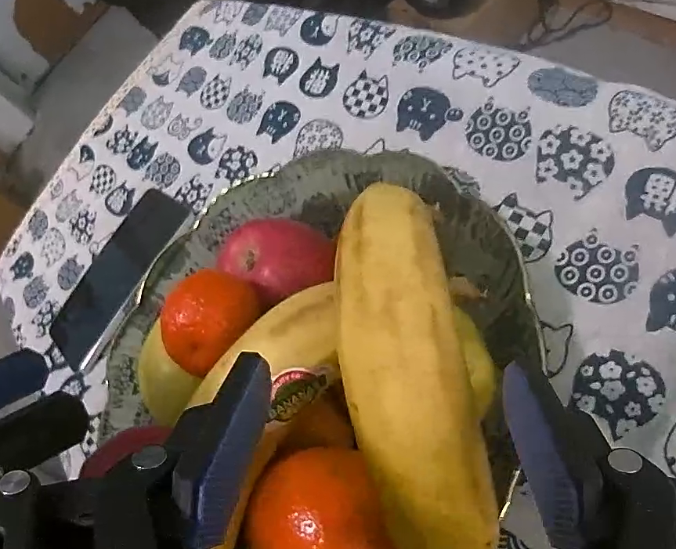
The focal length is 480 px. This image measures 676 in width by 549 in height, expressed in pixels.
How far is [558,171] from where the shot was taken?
22.2cm

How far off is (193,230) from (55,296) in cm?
21.7

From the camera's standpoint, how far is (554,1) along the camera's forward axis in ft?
2.38

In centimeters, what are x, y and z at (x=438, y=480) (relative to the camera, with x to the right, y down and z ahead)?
(2.4, 5.1, 11.0)

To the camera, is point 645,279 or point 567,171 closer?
point 645,279

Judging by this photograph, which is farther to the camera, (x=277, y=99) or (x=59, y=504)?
(x=277, y=99)

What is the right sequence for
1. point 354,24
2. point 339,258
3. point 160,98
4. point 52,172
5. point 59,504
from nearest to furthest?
point 59,504
point 339,258
point 354,24
point 160,98
point 52,172

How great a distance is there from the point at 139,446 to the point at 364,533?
0.333 ft

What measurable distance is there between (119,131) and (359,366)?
45.0 centimetres

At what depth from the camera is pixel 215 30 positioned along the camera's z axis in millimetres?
450

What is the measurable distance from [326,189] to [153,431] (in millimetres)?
159

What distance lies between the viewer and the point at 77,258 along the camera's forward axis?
1.360ft

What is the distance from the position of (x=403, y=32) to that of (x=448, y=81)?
67mm

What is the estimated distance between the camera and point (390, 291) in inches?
4.96

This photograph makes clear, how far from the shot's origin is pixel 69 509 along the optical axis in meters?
0.07

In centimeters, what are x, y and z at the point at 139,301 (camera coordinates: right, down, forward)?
(-12.5, 1.8, 28.6)

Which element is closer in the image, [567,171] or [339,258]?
[339,258]

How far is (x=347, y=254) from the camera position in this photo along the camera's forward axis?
140 millimetres

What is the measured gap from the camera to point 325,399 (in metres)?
0.18

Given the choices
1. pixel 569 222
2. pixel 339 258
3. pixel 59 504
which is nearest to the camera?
pixel 59 504

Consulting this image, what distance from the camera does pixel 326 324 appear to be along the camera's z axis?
16.3cm

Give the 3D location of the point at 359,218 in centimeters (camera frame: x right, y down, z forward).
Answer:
(0.6, -1.7, 14.7)

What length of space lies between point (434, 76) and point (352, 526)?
0.25 metres
